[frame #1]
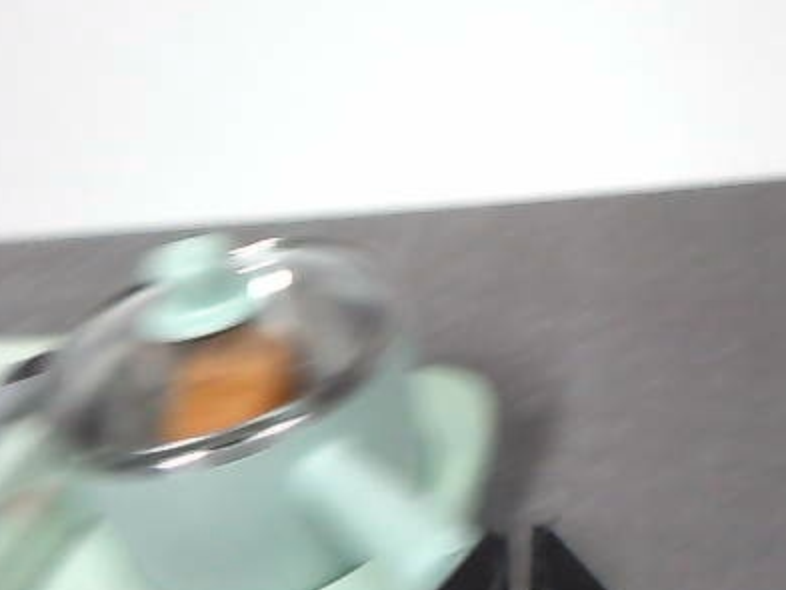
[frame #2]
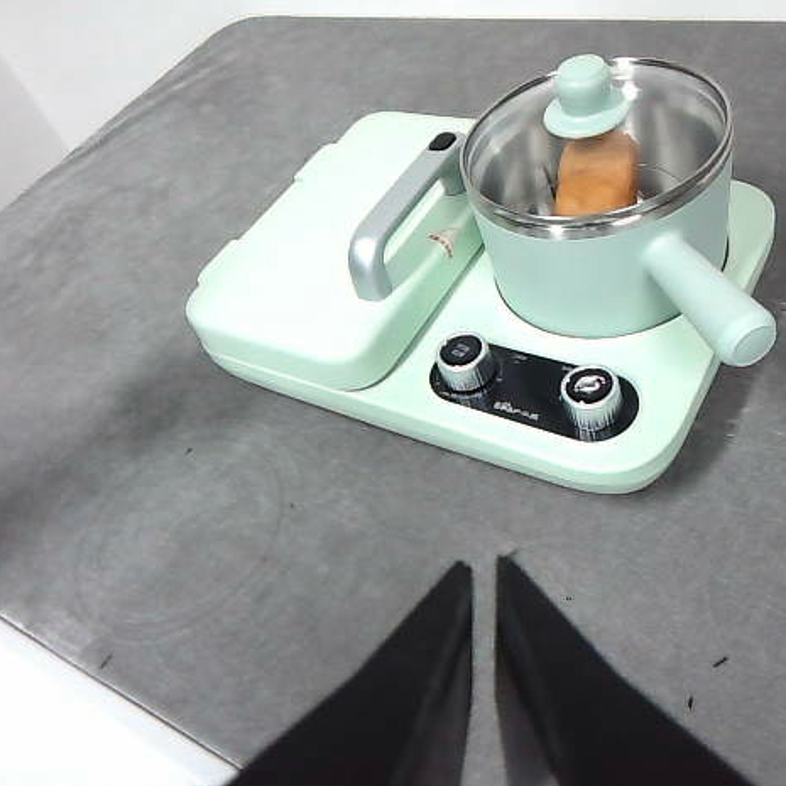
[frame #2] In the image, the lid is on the right.
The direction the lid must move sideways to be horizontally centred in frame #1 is right.
